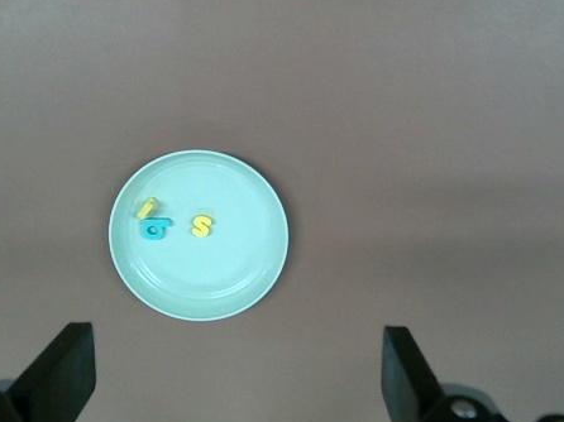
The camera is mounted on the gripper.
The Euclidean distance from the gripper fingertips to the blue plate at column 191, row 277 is 42.4cm.
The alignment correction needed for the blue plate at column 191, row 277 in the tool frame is 8.3cm left and 12.5cm down.
